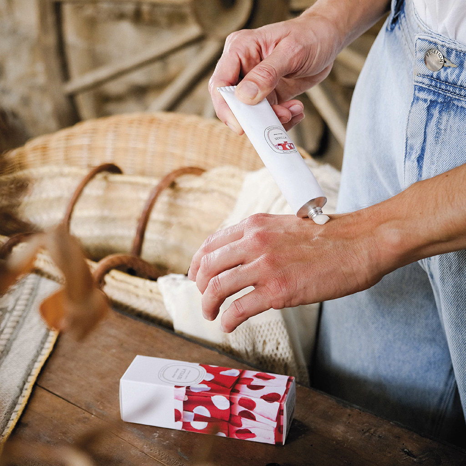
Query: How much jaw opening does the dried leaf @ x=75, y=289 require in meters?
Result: 0.03m.
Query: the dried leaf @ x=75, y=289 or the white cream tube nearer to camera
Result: The dried leaf.
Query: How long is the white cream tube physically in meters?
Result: 0.13m.
